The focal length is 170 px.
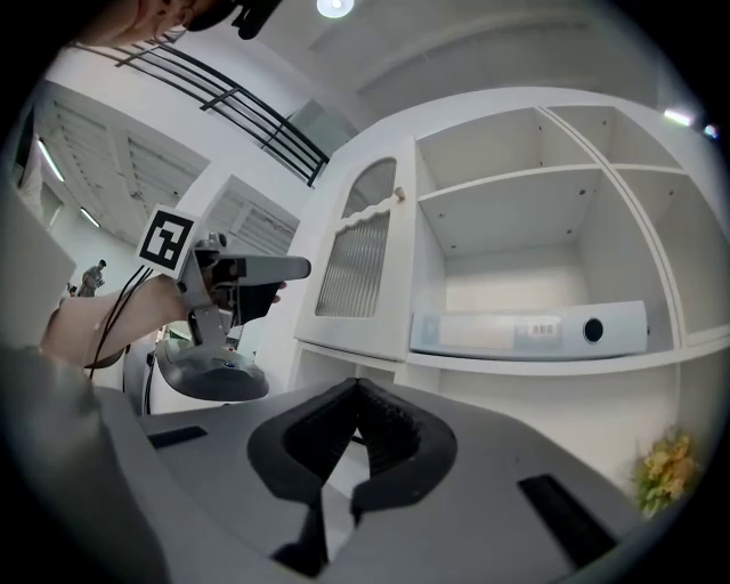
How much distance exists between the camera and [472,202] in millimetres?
297

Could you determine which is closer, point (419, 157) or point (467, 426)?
point (467, 426)

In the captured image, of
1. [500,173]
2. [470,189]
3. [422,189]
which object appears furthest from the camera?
[500,173]

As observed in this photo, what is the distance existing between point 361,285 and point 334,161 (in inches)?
82.88

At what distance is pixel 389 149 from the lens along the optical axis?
481 mm

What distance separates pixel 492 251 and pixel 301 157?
2.359m

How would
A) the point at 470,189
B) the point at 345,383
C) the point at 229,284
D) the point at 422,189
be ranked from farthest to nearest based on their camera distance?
the point at 422,189 > the point at 470,189 > the point at 229,284 > the point at 345,383

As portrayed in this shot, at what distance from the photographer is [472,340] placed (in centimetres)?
18.8

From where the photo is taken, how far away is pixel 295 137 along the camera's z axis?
1683 mm

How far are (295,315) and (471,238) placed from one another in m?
0.905

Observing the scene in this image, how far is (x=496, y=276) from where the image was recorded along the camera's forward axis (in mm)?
392

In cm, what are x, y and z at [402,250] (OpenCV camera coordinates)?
(6.6, -7.3, 29.6)

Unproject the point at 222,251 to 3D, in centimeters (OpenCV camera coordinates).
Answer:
(-14.6, -4.1, 14.6)

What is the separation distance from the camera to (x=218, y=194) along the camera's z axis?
1.024 metres

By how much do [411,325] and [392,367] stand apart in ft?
0.224

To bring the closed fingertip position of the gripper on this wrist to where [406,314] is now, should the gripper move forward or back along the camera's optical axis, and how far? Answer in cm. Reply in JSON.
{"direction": "forward", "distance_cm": 14.4}

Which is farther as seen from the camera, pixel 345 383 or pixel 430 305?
pixel 430 305

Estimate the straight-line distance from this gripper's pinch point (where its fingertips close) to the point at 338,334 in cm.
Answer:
21.6

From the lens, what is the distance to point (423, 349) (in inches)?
8.87

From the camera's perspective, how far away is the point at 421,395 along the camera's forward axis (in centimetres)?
8.1

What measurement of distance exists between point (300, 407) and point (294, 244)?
4.878 ft

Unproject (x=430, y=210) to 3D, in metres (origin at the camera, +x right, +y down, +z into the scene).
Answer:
(0.145, -0.179, 0.346)

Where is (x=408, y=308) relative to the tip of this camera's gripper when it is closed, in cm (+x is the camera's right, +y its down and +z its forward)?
(7.3, -2.8, 14.6)

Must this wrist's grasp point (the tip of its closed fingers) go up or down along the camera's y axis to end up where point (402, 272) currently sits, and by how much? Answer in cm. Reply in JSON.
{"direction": "up", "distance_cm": 8.6}

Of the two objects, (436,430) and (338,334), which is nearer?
(436,430)

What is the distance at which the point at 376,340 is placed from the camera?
262 millimetres

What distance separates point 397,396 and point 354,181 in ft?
2.064
